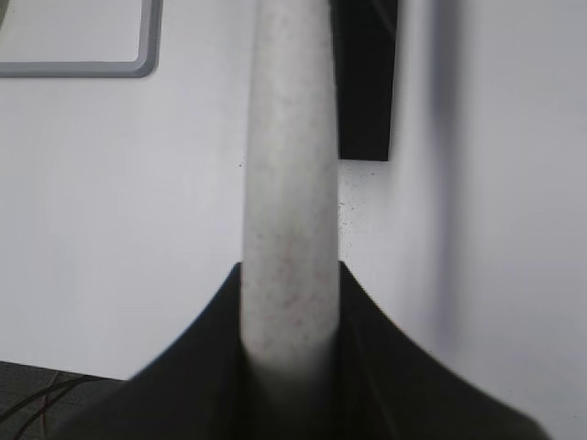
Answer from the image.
Q1. What's the depth of pixel (473,403) in this frame in cm?
A1. 6.2

Q2. is pixel (409,147) further away than 14 centimetres from cam
Write 1 for yes and 0 for no.
A2. 1

Q3. Which has the larger depth value, pixel (461,280) or pixel (118,194)?
A3. pixel (118,194)

